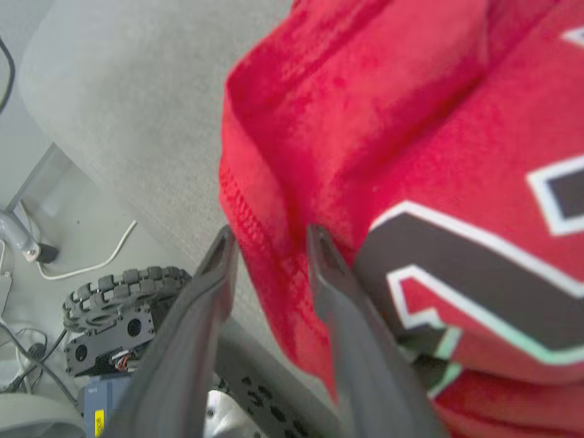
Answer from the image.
**Question:** What's the z-distance of the spot at <200, 64> from the camera? Answer in a sentence.
**Answer:** I'd say 19.7 cm.

**Question:** Guess how far the spot at <42, 99> is from the lens. Answer in a sentence.
**Answer:** It's about 26.8 cm away.

**Question:** At what distance from the camera does the spot at <112, 70> appear? Tell me briefly.
**Answer:** Depth: 23.4 cm.

**Question:** Tell me the distance from the viewpoint to the spot at <120, 58>. Tell me briefly.
**Answer:** 23.3 cm.

